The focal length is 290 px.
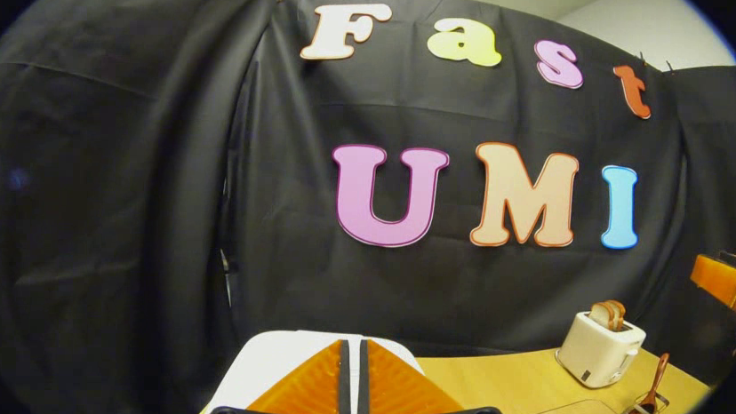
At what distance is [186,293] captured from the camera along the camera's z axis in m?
0.58

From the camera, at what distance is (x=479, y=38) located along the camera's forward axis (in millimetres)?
707

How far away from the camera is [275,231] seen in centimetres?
74.6

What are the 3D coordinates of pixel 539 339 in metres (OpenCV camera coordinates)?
(0.511, 0.435, 0.640)

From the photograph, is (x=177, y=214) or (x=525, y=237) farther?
(x=525, y=237)

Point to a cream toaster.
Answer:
(599,347)

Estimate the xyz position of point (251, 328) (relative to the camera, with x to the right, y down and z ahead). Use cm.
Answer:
(-35.0, 41.4, 73.3)

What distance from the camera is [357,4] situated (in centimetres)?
78.8

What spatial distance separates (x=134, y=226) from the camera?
1.388ft

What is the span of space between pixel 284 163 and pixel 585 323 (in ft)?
2.98

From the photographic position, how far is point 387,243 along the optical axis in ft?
2.31

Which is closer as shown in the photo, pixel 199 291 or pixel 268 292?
pixel 199 291

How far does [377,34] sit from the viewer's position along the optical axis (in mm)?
769

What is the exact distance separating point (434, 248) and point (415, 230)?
7.3cm

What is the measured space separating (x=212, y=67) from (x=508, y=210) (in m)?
0.90

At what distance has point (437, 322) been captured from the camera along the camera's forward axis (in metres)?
0.70

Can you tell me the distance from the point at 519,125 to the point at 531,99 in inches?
4.57
